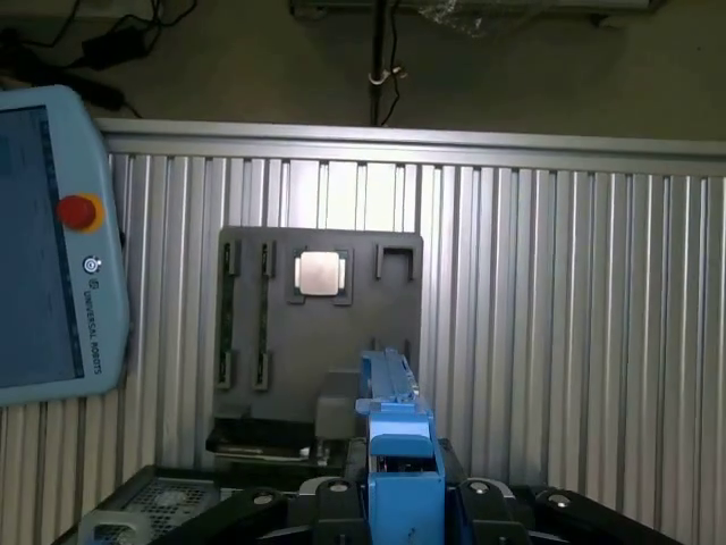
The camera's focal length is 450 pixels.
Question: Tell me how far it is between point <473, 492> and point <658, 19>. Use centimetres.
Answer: 170.3 cm.

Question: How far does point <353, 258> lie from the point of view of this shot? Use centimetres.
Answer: 44.7 cm.

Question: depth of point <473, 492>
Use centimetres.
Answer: 9.7 cm.

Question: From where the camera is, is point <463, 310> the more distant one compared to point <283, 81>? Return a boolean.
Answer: False

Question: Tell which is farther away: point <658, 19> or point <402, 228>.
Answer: Point <658, 19>.

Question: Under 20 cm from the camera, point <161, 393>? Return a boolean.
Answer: False

